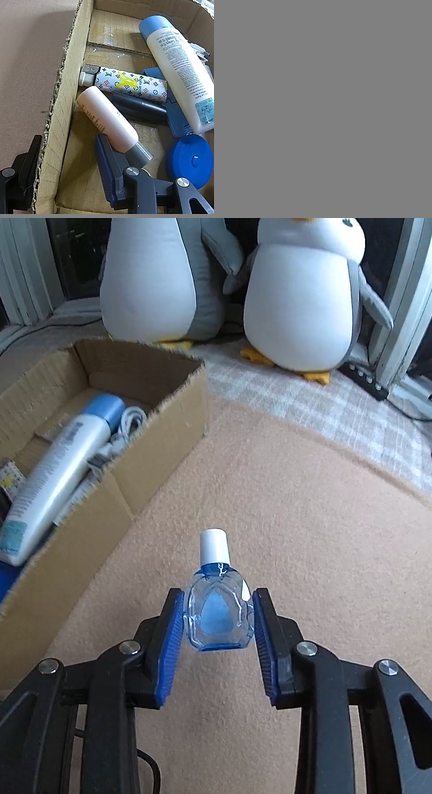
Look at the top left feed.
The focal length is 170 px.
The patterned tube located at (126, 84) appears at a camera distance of 5.9 inches.
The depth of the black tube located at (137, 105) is 5.7 inches.
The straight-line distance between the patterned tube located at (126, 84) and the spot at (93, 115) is 1.7 inches.
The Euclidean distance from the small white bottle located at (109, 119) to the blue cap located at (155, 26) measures 5.0 inches.
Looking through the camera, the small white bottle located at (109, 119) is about 4.8 inches away.
